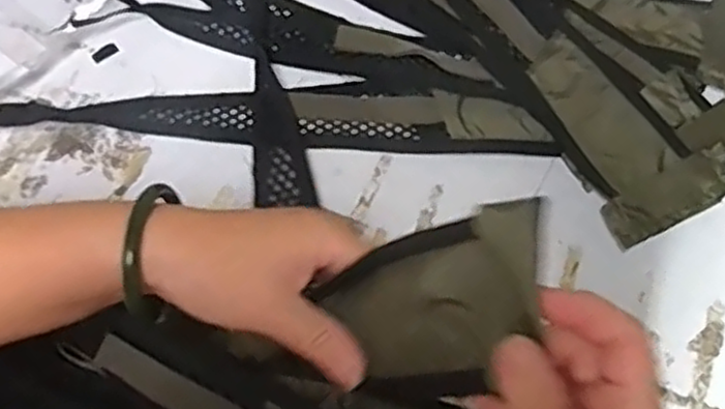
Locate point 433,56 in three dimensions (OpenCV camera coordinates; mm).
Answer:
(56, -113, 553)

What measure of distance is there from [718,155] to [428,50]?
8.85 inches

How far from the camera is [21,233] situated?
0.352m

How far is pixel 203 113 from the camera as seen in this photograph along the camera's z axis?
1.823 feet

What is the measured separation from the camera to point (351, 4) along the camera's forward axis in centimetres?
57.8

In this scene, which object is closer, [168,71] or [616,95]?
[616,95]

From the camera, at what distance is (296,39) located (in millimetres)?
573

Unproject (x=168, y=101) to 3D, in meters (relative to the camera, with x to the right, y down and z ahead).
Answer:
(-0.140, -0.076, 0.557)

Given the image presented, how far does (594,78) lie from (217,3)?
29.6 cm

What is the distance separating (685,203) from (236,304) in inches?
12.44

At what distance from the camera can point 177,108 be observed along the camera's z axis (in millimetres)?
556

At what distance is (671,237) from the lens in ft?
1.648

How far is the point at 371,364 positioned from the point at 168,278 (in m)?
0.101

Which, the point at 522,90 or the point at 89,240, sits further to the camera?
the point at 522,90

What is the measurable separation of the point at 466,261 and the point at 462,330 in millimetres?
29

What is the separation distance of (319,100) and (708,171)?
285 millimetres

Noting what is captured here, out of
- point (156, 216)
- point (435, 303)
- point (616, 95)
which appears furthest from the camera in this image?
point (616, 95)

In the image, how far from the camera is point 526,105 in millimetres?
525

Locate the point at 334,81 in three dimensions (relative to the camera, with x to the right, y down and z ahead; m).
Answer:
(-0.019, -0.093, 0.556)

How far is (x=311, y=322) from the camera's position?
34.7 cm

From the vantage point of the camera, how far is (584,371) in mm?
312

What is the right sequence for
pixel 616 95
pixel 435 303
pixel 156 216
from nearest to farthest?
pixel 435 303
pixel 156 216
pixel 616 95
